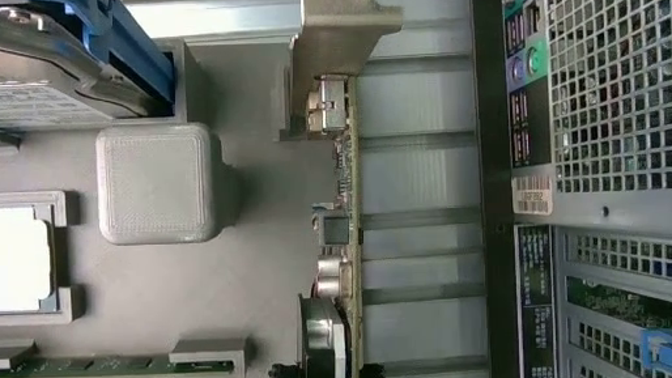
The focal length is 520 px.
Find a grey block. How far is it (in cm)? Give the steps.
Pixel: (154, 181)
Opposite edges: (96, 187), (218, 181)
Size in the image = sqrt((218 - 96)^2 + (187 - 181)^2) = 122 px
True size: about 2.9 cm
Depth = focal length * true size / size in the image = 520 * 2.9 / 122 = 12.4 cm
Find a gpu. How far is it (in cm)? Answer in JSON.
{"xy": [332, 238], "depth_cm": 15.7}
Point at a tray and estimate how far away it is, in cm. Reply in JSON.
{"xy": [249, 304], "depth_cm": 26.8}
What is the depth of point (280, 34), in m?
0.266
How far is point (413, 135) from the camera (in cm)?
26.9
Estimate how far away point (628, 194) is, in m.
0.169
